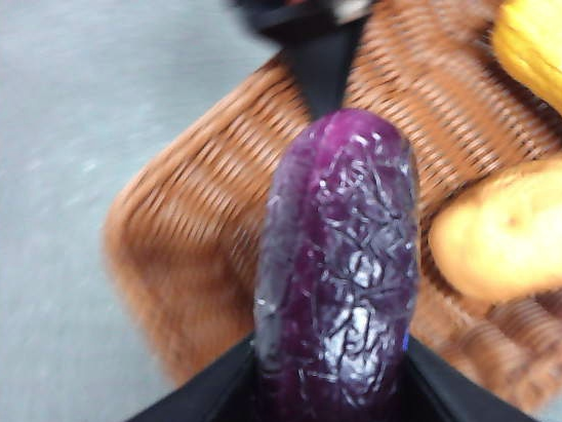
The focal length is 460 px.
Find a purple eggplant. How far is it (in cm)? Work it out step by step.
Pixel: (335, 292)
Edges: (255, 297), (414, 307)
Apparent size = √((414 - 255)² + (307 - 297)²) = 159 px
Actual size ≈ 3.2 cm
Distance from the camera = focal length × actual size / apparent size = 460 × 3.2 / 159 = 9.3 cm
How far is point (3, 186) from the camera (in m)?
0.55
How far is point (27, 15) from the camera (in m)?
0.59
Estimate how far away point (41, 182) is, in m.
0.53
